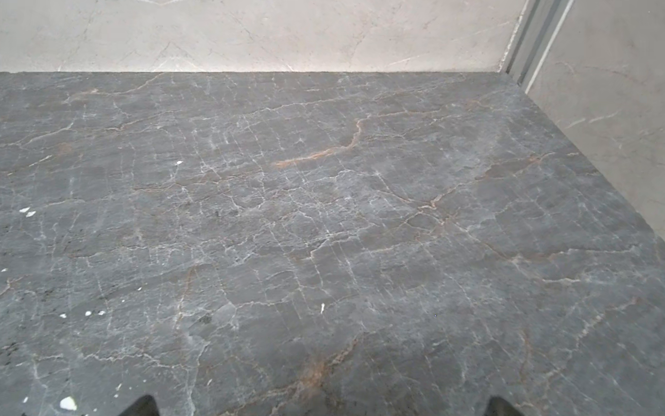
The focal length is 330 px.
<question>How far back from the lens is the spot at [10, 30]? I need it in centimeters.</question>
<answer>37.1 centimeters</answer>
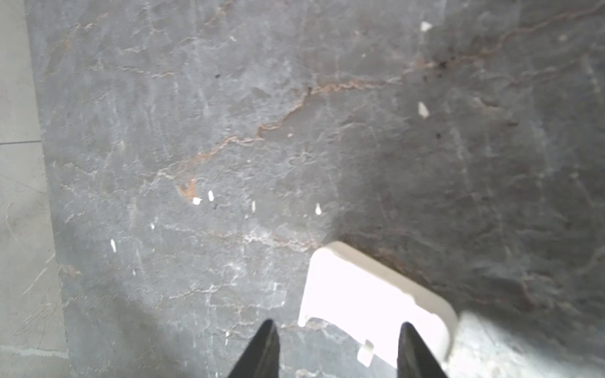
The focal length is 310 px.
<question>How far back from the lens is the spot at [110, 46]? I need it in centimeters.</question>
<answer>22.1 centimeters</answer>
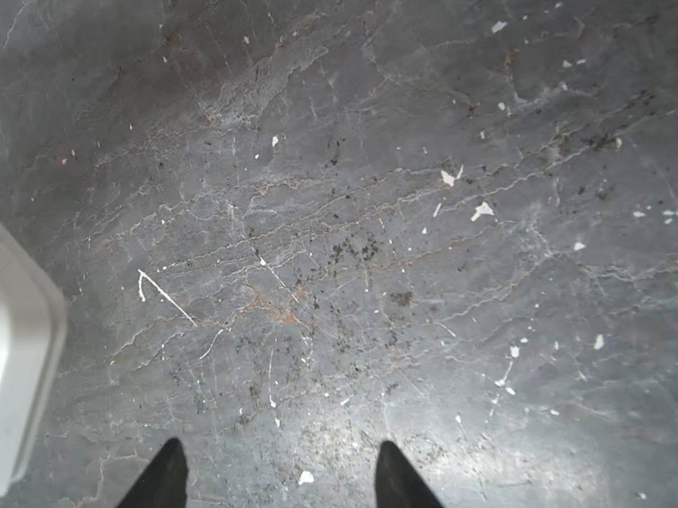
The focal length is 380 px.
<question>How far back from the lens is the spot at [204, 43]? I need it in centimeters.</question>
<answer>25.9 centimeters</answer>
